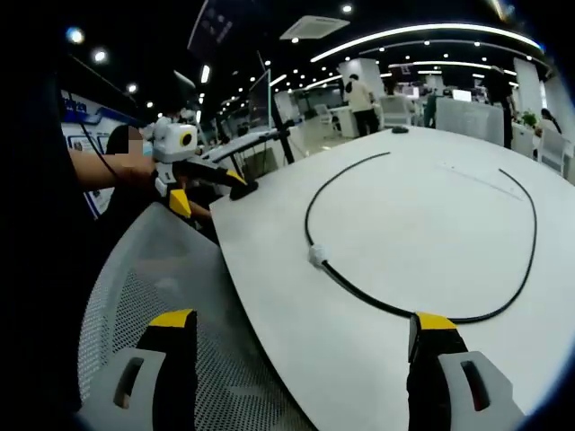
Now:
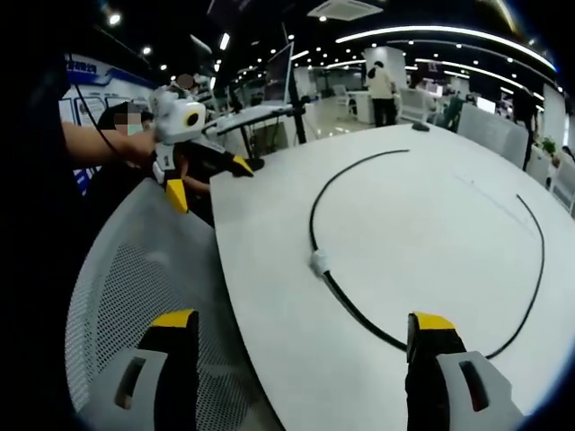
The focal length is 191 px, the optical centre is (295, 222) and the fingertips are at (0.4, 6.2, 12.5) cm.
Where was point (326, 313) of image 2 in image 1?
[328, 300]
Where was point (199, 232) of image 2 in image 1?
[205, 251]
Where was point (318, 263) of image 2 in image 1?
[315, 254]
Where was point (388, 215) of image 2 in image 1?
[378, 209]
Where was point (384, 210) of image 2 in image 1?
[374, 206]
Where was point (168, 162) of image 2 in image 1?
[169, 176]
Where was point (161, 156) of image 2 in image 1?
[162, 173]
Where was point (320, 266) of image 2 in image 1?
[317, 257]
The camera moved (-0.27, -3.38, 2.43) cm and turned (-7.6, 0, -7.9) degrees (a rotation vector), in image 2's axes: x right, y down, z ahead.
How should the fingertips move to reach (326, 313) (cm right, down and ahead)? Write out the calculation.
In image 1: (328, 300)
Lens distortion: too large to triangulate
Depth by eye: about 19.4 cm
Right of the camera: about 3.5 cm
Down from the camera: about 10.2 cm
From the fingertips = (right, down, depth) - fingertips = (3.5, 10.2, 19.4) - (0.4, 6.2, 12.5) = (3.1, 4.0, 6.9) cm
Is that point where the fingertips would close? no
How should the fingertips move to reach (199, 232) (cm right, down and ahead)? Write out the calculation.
In image 1: (205, 251)
Lens distortion: small
Without the rotation = (205, 251) rotated by (7.6, 0, 7.9) degrees = (204, 213)
Disparity in y = 213 - 232 = -19 px
Pixels from centre = 213 - 222 = -9 px
Depth = (focal length * move down - pixels from centre * move ahead) / disparity = (191 * (-3.38) - (-9) * 2.43) / (-19) = (-645.58 - (-21.87)) / (-19) = -623.71 / (-19) = 32.8 cm
Right of the camera: about -18.2 cm
Down from the camera: about 1.7 cm
From the fingertips = (right, down, depth) - fingertips = (-18.2, 1.7, 32.8) - (0.4, 6.2, 12.5) = (-18.6, -4.5, 20.3) cm
Is that point where the fingertips would close? no
